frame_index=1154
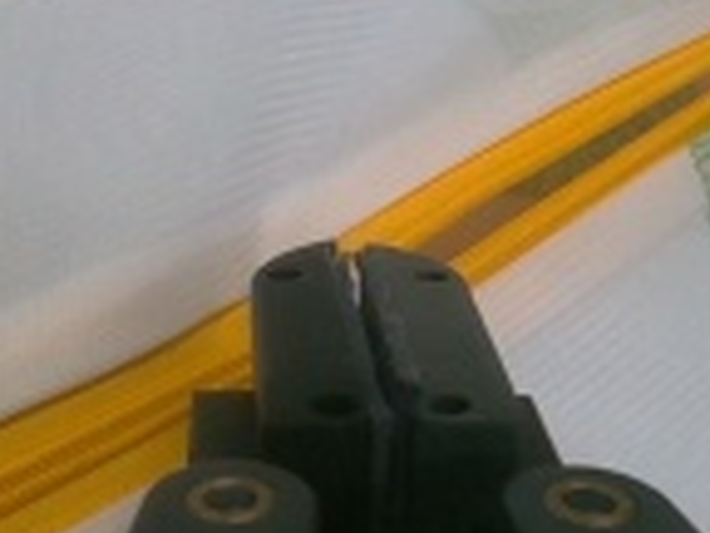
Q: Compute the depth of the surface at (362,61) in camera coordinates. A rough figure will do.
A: approximately 155 millimeters
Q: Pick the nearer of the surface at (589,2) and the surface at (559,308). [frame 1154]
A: the surface at (559,308)
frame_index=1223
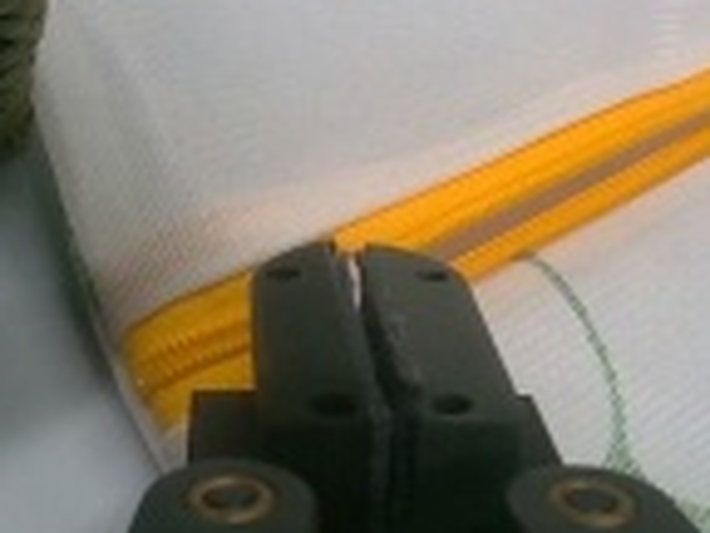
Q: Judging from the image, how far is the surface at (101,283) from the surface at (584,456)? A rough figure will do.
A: approximately 60 millimeters
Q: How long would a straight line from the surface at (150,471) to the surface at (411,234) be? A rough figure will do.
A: approximately 44 millimeters
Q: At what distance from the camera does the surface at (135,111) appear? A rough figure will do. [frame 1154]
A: approximately 137 millimeters
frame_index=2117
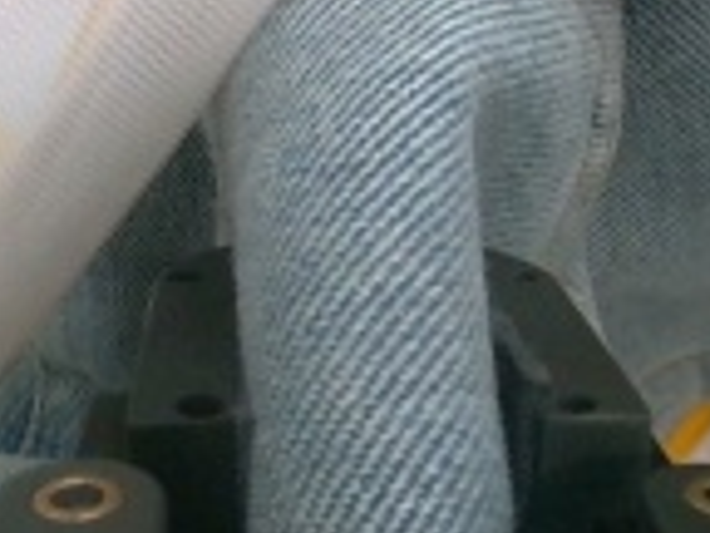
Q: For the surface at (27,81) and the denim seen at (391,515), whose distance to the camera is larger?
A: the surface at (27,81)
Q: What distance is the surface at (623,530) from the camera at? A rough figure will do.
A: approximately 78 millimeters
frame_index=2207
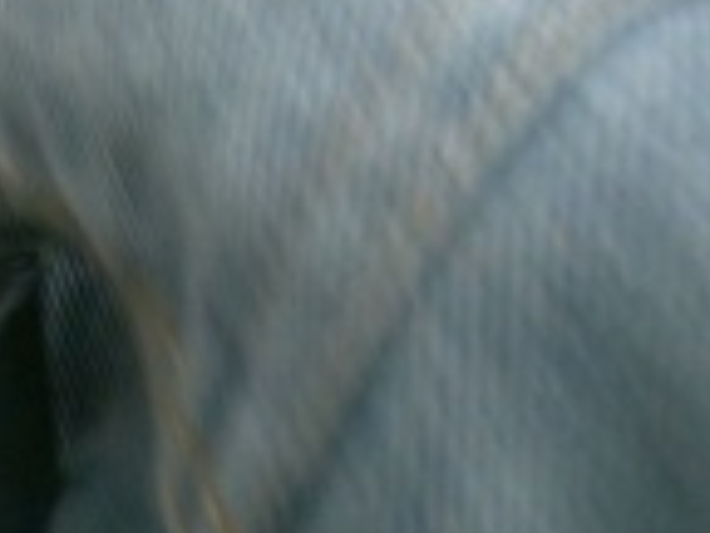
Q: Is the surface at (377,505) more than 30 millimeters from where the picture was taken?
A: yes
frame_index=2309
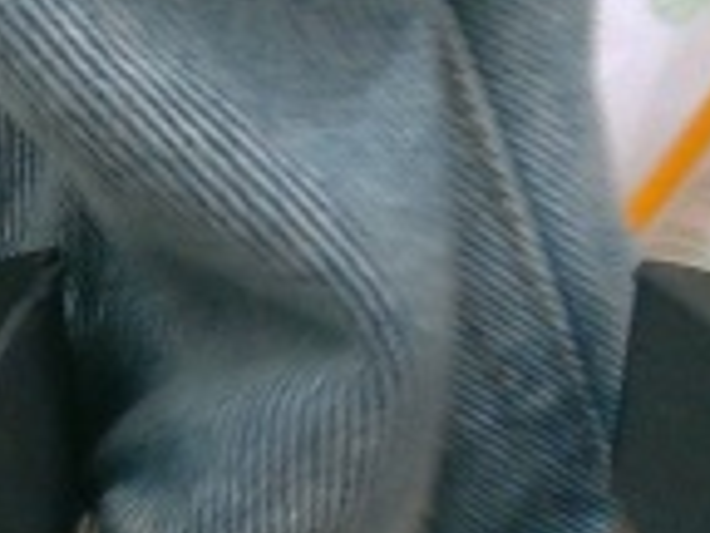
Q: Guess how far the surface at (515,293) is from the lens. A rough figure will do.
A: approximately 105 millimeters
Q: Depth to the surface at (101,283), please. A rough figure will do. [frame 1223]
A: approximately 123 millimeters
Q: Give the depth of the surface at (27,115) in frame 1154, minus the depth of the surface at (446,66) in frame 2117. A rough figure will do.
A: 40 millimeters
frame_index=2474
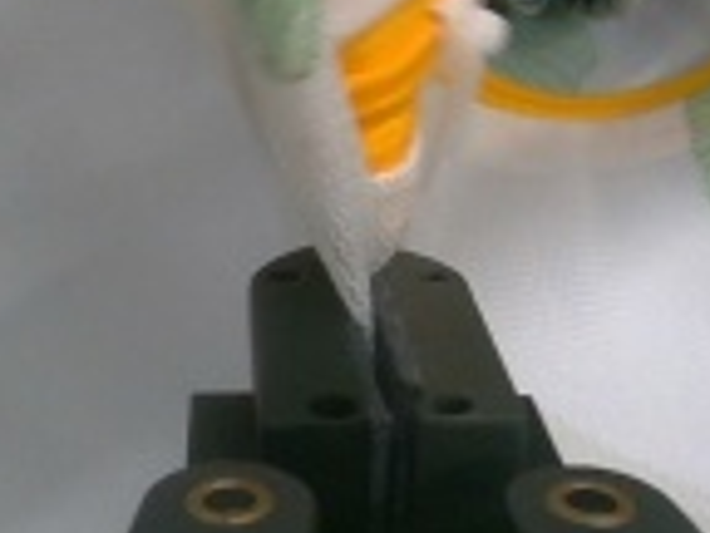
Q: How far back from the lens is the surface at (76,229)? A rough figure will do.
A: approximately 158 millimeters
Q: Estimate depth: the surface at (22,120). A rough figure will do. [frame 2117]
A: approximately 111 millimeters
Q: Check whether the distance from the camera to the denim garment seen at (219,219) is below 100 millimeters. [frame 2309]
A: yes
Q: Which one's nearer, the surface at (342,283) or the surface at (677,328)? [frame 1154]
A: the surface at (342,283)
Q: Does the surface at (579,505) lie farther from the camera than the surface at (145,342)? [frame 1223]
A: no
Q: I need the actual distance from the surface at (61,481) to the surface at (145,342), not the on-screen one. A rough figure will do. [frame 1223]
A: approximately 18 millimeters
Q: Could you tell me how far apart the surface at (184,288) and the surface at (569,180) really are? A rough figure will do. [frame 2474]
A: approximately 77 millimeters
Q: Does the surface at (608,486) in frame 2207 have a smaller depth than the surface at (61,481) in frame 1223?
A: yes
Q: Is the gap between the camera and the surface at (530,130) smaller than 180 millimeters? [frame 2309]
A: yes
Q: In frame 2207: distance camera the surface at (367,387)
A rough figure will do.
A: approximately 77 millimeters
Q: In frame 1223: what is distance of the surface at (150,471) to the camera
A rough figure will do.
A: approximately 115 millimeters
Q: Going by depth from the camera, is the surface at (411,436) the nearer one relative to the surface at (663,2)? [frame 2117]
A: yes
